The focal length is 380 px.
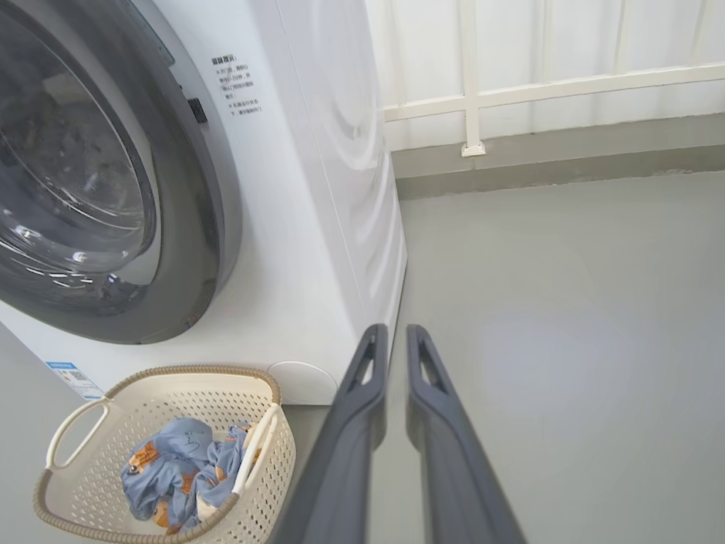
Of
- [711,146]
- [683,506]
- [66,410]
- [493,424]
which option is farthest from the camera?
[711,146]

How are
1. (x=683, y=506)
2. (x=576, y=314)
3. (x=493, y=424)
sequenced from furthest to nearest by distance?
(x=576, y=314), (x=493, y=424), (x=683, y=506)

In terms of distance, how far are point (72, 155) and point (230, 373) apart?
0.33m

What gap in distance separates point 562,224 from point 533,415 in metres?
0.53

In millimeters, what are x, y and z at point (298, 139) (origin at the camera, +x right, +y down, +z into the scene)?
(-57, -120, 350)

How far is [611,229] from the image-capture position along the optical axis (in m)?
0.82

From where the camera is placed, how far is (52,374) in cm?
83.4

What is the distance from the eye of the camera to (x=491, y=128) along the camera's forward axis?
1181mm

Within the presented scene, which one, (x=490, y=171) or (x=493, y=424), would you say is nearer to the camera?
(x=493, y=424)

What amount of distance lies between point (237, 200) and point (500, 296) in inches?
21.05

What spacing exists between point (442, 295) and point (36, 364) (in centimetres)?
91.6

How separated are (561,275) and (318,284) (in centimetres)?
53.2

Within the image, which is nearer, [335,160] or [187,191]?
[187,191]

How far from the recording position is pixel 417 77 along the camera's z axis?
105.8 centimetres

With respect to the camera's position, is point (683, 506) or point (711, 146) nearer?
point (683, 506)

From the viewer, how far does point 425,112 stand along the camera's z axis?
3.472 feet

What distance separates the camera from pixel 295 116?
346 mm

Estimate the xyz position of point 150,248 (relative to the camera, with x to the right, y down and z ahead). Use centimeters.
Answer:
(-21.8, -2.4, 40.7)

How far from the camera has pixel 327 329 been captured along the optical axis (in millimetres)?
475

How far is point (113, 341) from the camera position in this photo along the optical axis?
519 millimetres

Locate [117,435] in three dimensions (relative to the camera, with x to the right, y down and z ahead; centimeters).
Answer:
(-34.6, 23.2, 55.1)

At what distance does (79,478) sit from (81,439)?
0.852ft

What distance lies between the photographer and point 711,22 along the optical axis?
829mm
